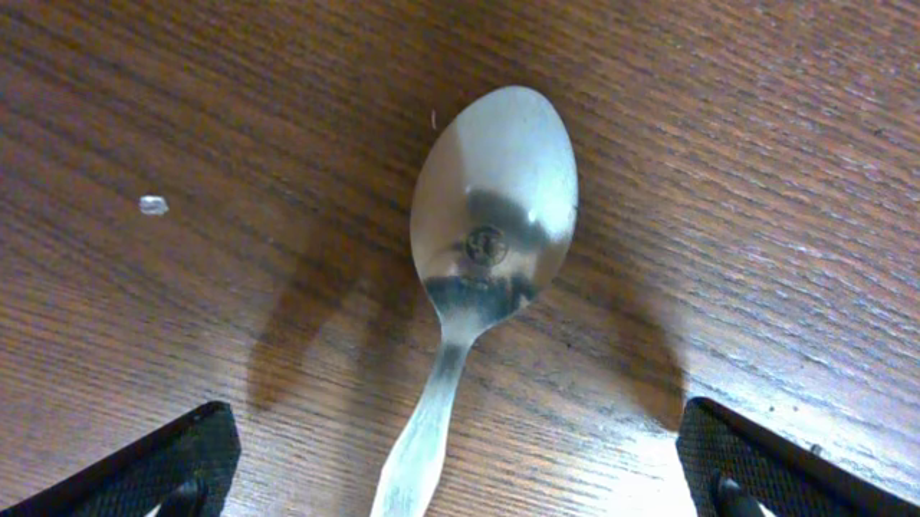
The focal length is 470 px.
1. For a straight-on approach to the loose spoon at pixel column 495, row 216, what lateral and vertical repositioning does the gripper need first?
Right 0.3 inches and up 1.7 inches
